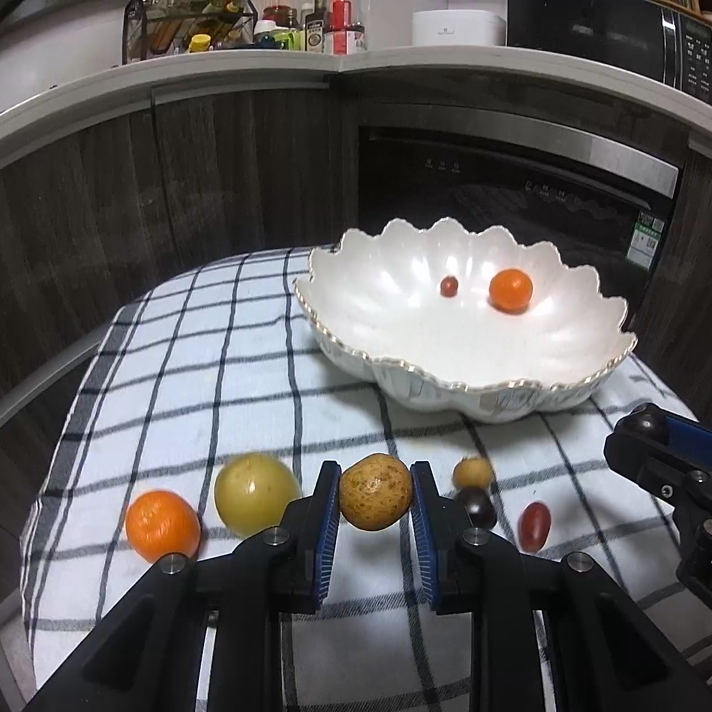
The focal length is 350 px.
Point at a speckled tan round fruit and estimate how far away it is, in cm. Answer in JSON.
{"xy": [377, 489], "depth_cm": 10.4}
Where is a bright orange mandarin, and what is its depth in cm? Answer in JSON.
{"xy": [160, 522], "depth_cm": 14.4}
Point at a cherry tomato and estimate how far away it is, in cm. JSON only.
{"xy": [534, 527], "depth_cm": 16.5}
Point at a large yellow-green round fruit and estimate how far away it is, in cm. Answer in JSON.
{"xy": [255, 489], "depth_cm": 15.7}
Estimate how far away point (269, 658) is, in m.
0.044
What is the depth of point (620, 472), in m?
0.115
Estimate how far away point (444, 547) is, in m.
0.075
